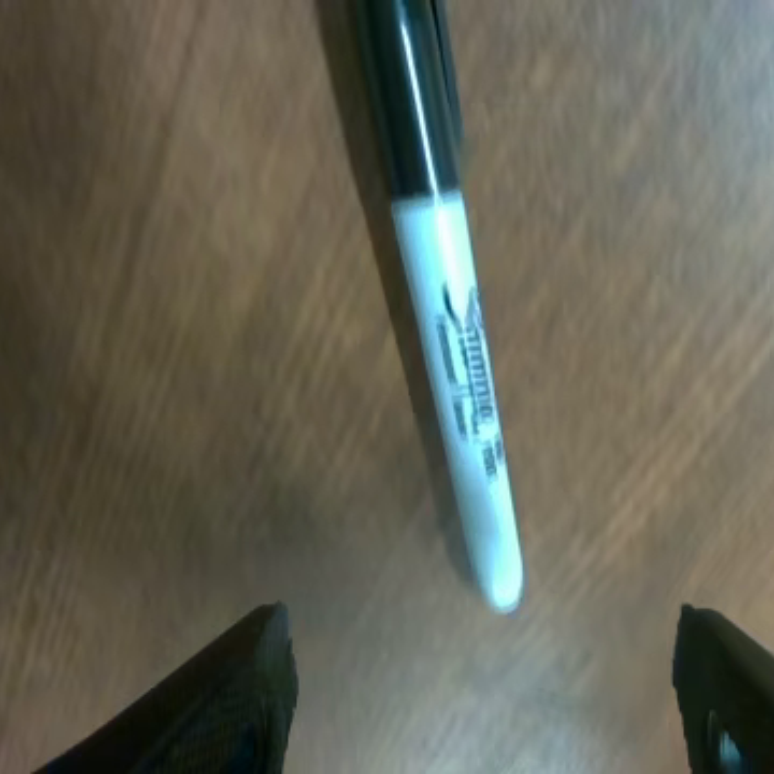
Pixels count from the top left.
what sideways move puts the gripper in line with the marker? Answer in centimeters.
1.3 cm to the left

What is the depth gap between the gripper fingertips and the marker, along the approach direction only?
A. 24.1 cm B. 4.9 cm C. 14.2 cm D. 8.4 cm
B. 4.9 cm

